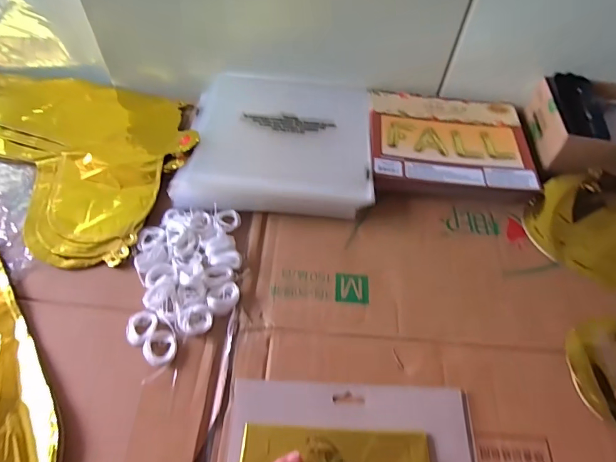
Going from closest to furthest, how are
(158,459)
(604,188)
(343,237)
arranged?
1. (158,459)
2. (343,237)
3. (604,188)

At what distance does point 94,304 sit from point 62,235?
9.3 centimetres

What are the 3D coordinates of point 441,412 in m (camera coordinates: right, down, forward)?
(0.112, 0.153, 0.345)

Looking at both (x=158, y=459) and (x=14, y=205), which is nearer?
(x=158, y=459)

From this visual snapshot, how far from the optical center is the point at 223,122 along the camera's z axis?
514 millimetres

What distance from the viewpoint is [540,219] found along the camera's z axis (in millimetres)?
477

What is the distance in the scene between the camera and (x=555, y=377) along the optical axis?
0.373m

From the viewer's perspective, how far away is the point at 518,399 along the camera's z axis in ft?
1.191

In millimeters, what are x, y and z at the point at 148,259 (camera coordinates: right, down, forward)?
(-159, 28, 408)

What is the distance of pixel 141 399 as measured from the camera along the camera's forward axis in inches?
13.48

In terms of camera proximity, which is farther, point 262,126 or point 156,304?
point 262,126

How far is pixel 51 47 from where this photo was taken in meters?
0.668

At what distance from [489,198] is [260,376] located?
0.340 metres

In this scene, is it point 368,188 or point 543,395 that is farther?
point 368,188

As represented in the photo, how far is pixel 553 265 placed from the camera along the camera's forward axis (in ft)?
1.453

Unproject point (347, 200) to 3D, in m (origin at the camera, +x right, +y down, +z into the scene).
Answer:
(0.044, -0.034, 0.453)

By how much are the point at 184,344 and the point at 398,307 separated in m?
0.205

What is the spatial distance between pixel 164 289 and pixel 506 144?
43.8 centimetres

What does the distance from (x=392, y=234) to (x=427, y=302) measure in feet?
0.285

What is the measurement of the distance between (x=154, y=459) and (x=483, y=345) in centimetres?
30.3

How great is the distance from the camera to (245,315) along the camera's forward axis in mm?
391

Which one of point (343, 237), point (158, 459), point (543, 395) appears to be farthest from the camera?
point (343, 237)

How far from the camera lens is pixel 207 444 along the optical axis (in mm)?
330
